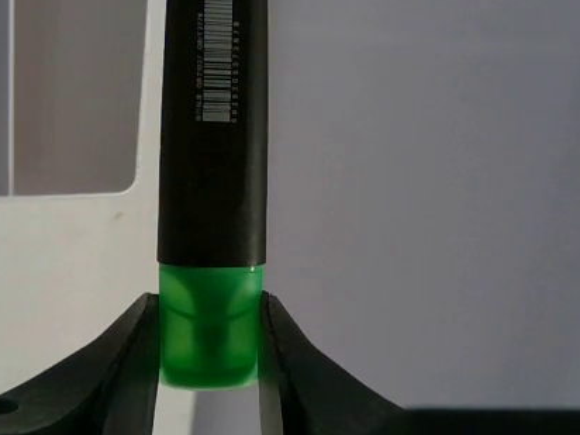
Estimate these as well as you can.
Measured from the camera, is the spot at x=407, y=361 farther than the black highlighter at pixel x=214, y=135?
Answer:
Yes
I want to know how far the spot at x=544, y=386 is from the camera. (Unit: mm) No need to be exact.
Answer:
542
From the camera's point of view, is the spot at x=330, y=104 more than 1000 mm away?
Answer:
No
